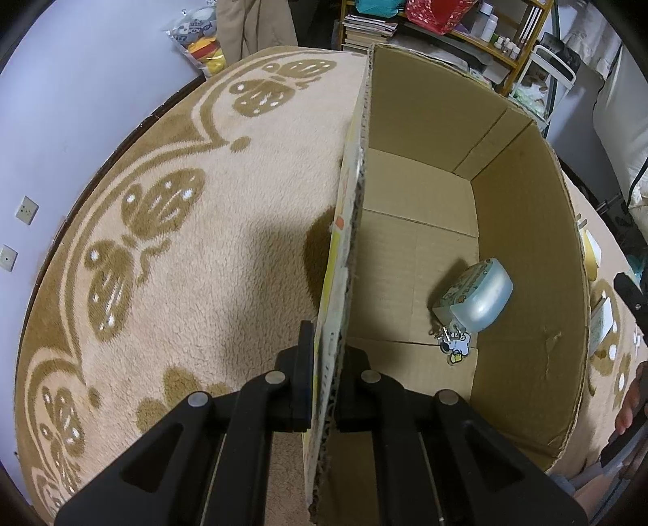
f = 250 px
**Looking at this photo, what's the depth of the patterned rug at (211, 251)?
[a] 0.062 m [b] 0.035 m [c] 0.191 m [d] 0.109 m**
[c] 0.191 m

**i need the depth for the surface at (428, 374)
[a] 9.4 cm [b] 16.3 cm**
[b] 16.3 cm

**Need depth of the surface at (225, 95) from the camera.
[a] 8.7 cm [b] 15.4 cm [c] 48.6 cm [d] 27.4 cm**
[d] 27.4 cm

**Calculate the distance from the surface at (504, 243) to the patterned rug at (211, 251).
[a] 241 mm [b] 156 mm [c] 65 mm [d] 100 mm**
[a] 241 mm

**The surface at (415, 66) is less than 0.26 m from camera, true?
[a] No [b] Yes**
[b] Yes

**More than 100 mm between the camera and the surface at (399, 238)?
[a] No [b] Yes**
[b] Yes

